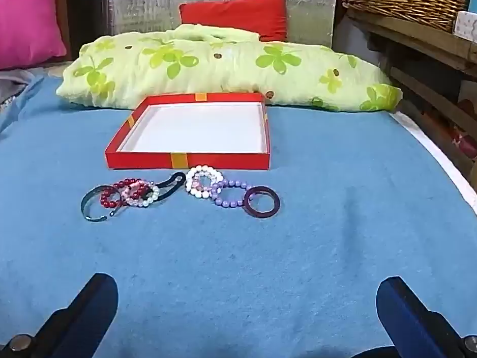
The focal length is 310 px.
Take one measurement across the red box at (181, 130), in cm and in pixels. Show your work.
Actual size ≈ 28.5 cm
Edges: (117, 131), (268, 130)
Size in the image = √((268 - 117)² + (131 - 130)²) = 151 px
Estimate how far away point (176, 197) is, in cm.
42.5
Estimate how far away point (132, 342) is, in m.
0.286
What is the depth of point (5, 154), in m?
0.530
